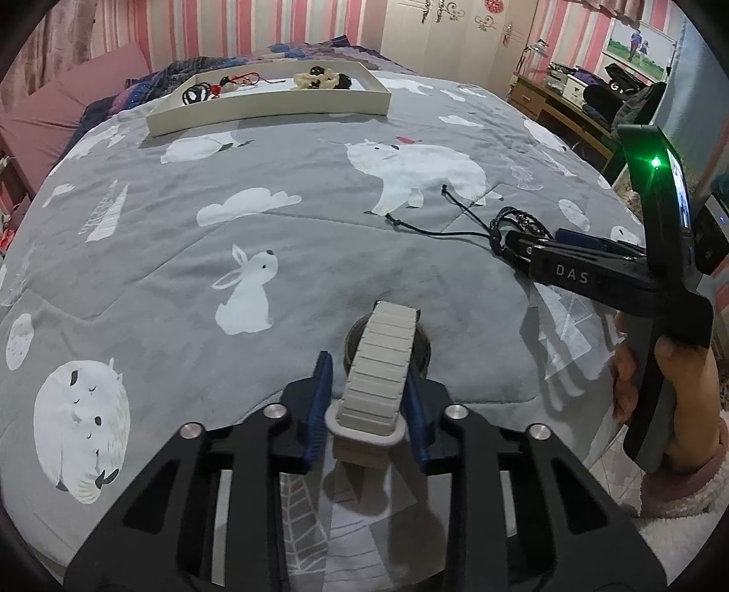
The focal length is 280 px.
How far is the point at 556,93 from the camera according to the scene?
154.8 centimetres

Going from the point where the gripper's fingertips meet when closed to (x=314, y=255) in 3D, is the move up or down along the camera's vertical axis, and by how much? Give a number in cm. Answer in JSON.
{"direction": "up", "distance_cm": 5.7}

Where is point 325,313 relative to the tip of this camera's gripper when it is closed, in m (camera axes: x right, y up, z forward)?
(-0.021, 0.023, 0.022)

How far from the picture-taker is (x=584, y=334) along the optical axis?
16.4 cm

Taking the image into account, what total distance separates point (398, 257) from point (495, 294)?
0.230 feet

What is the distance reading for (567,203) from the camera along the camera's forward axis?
10.89 inches

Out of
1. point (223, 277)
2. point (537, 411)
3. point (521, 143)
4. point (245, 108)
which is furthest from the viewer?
point (521, 143)

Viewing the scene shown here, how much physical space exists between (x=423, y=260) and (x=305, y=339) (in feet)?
0.305

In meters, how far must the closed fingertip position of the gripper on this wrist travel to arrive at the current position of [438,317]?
0.055

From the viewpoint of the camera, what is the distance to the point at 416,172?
0.802ft

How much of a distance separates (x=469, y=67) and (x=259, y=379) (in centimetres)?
311.4

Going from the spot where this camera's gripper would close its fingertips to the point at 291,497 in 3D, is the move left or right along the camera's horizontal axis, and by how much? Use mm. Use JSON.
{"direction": "left", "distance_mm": 31}

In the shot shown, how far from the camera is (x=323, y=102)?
29.3 cm

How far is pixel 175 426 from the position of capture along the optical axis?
104 millimetres

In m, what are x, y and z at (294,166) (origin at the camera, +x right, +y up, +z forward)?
(-0.062, 0.110, 0.229)

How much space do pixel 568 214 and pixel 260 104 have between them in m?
0.394

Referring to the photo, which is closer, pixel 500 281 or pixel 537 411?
pixel 537 411

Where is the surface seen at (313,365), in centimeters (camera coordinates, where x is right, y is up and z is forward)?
(-2.5, -3.7, 13.5)

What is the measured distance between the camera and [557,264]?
0.433 feet

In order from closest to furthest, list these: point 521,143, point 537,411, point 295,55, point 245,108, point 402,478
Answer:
point 402,478
point 537,411
point 245,108
point 521,143
point 295,55

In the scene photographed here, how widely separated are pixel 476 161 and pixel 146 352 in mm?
353

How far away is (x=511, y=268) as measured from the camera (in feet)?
0.628

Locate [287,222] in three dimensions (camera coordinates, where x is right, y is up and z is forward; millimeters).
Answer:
(-54, 47, 188)

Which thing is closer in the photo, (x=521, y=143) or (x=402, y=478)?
(x=402, y=478)

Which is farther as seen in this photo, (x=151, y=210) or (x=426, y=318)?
(x=151, y=210)

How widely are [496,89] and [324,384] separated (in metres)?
3.388

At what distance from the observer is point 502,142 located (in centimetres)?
34.2
